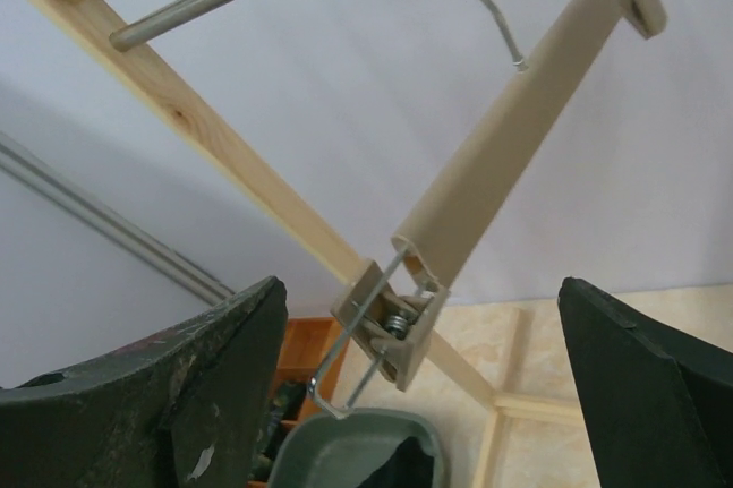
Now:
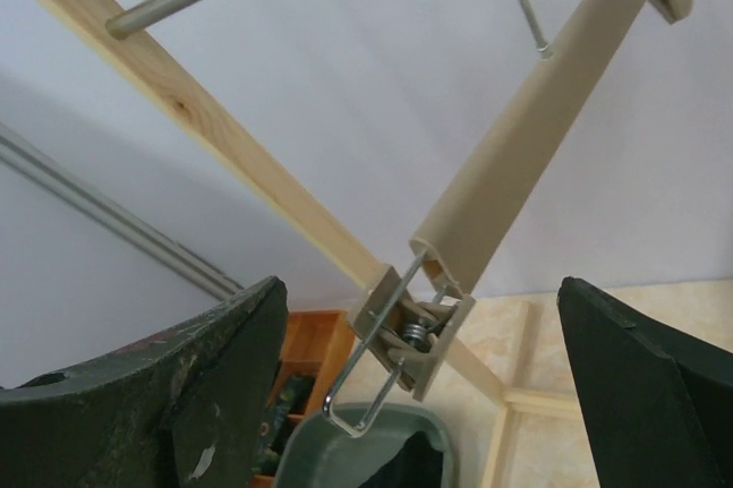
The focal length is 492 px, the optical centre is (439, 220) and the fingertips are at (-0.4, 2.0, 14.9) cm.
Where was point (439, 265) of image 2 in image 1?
[419, 261]
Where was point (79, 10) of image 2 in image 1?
[85, 24]
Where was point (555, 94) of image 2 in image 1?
[530, 104]
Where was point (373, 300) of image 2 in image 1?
[356, 292]
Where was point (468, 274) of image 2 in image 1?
[446, 269]
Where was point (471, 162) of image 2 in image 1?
[451, 166]
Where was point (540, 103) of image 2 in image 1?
[516, 113]
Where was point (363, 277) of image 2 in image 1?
[349, 275]
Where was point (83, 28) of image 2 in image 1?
[88, 42]
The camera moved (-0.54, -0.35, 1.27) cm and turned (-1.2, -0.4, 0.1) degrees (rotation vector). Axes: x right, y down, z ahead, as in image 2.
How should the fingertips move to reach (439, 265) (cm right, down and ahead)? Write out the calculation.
Match in image 1: (419, 261)
Lens distortion: small
Without the rotation = (419, 261) rotated by (1.2, 0.4, -0.1) degrees = (423, 251)
Shift in x = 423 - 439 = -16 px
Pixels from centre = 423 - 439 = -16 px
Depth = (focal length * move right - pixels from centre * move ahead) / shift = (492 * (-0.54) - (-16) * 1.27) / (-16) = (-265.68 - (-20.32)) / (-16) = -245.36 / (-16) = 15.3 cm
Right of the camera = (x - centre x) * depth / focal length = (439 - 439) * 15.3 / 492 = 0.0 cm
Down from the camera = (y - centre y) * depth / focal length = (265 - 220) * 15.3 / 492 = 1.4 cm
Offset = (right, down, depth) - fingertips = (0.0, 1.4, 15.3) - (-0.4, 2.0, 14.9) = (0.4, -0.6, 0.4) cm
Would the fingertips close on that exact spot? maybe
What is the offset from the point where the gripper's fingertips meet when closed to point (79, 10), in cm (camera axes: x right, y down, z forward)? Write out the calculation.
Match in image 1: (85, 24)
Lens distortion: small
Without the rotation = (85, 24) rotated by (1.2, 0.4, -0.1) degrees = (87, 14)
Shift in x = 87 - 79 = 8 px, too small to triangulate
Depth by eye ~ 22.4 cm
Right of the camera ~ -16.7 cm
Down from the camera ~ -9.7 cm
Offset = (right, down, depth) - fingertips = (-16.7, -9.7, 22.4) - (-0.4, 2.0, 14.9) = (-16.3, -11.7, 7.5) cm
Would the fingertips close on that exact spot? no
